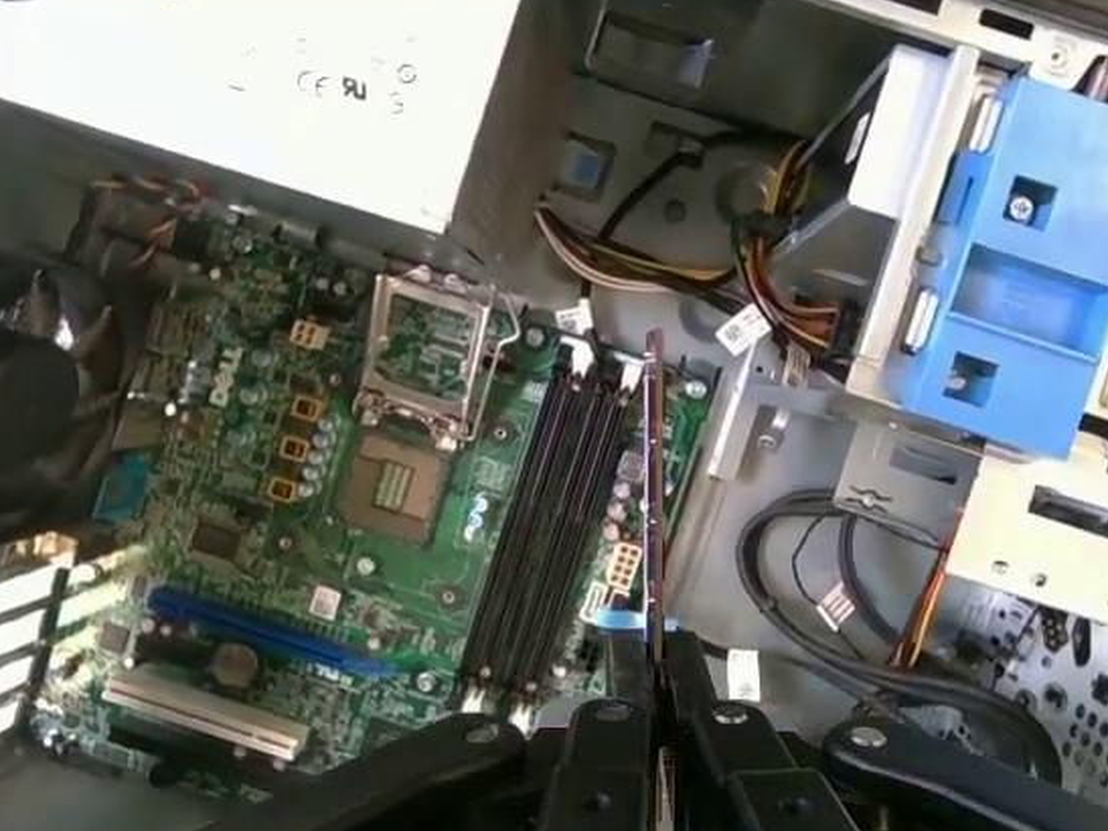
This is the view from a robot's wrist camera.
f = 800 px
> If the photo is revealed on screen with a downward wipe, which of the square CPU socket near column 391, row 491 or the blue strip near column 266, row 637 shows up first?
the square CPU socket
> Dragging the blue strip to the left in the image: toward the centre or away from the centre?
away from the centre
